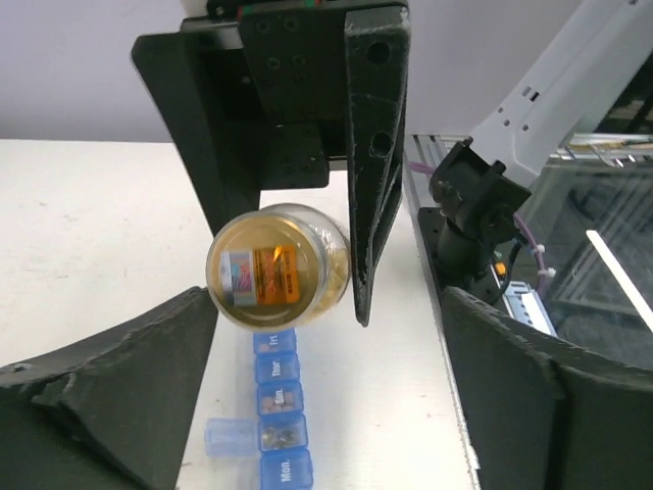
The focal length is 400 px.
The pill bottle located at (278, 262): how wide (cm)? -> Something like 3.9 cm.
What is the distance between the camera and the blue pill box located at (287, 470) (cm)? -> 29.7 cm, roughly.
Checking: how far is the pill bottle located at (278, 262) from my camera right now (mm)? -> The depth is 129 mm.
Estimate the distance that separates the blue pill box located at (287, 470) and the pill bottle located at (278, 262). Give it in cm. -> My estimate is 23.2 cm.
